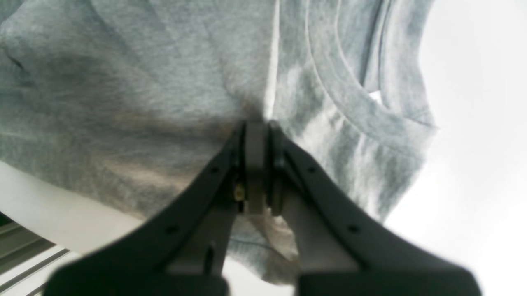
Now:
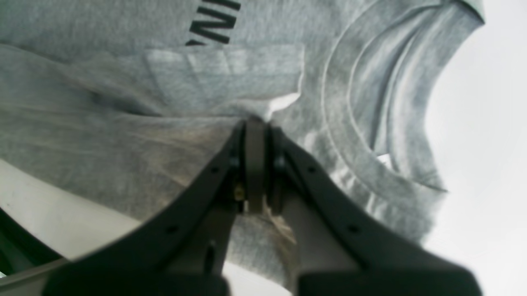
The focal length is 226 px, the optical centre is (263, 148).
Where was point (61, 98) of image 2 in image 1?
out of view
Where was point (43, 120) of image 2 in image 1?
out of view
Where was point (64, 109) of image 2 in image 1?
out of view
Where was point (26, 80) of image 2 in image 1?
out of view
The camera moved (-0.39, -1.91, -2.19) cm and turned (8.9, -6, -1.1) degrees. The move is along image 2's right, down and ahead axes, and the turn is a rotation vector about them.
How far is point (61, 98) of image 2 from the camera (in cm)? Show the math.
In image 1: out of view, so can't triangulate
Depth by eye ≈ 13.6 cm
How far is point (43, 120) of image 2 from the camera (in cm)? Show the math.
In image 1: out of view, so can't triangulate
Depth by eye ≈ 13.2 cm
